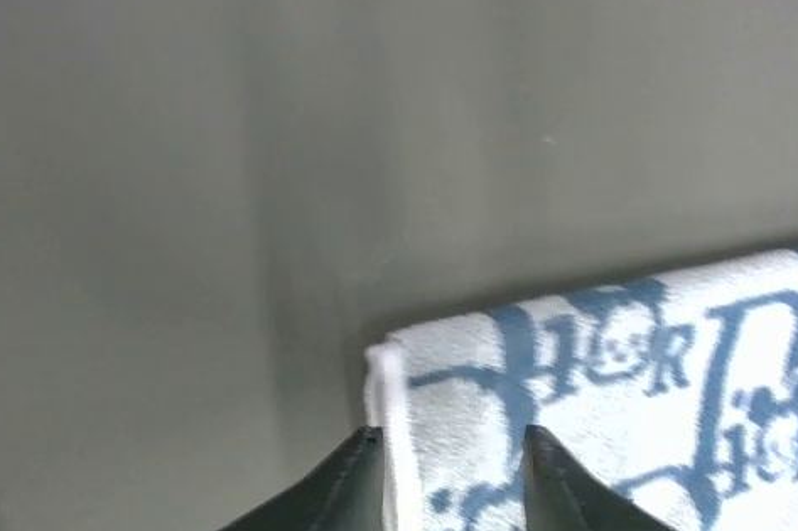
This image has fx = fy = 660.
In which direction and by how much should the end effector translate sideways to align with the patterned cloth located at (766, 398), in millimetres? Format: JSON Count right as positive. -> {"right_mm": 114}
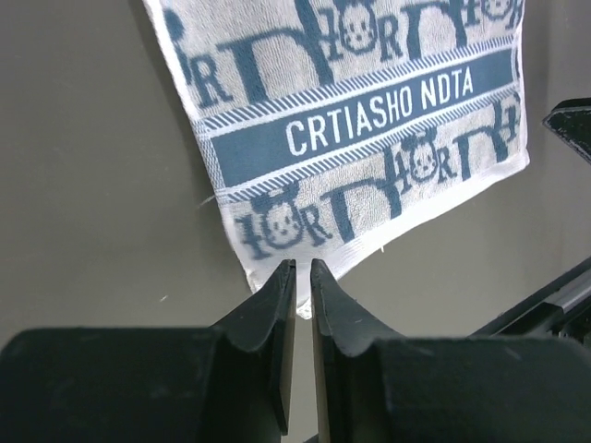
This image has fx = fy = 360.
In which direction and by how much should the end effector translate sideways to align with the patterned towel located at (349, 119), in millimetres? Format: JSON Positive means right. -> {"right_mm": 26}
